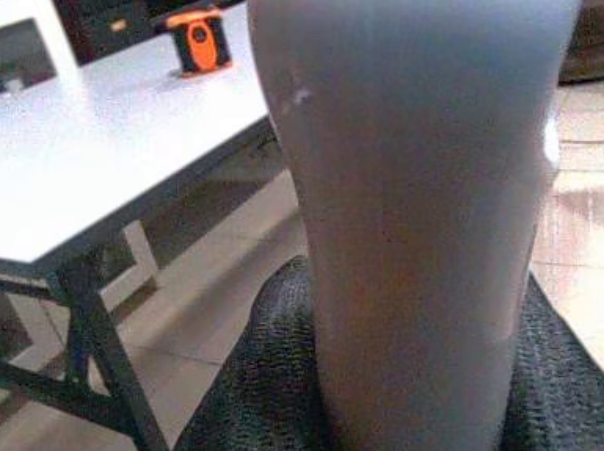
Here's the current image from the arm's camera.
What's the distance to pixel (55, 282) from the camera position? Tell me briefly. Roughly 51.9 centimetres.
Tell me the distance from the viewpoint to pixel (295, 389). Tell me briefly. Somewhere near 6.3 centimetres.
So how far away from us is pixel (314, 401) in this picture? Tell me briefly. Pixel (314, 401) sits about 6.3 centimetres away.
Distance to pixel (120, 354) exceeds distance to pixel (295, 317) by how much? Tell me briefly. I'd say 51.6 centimetres.
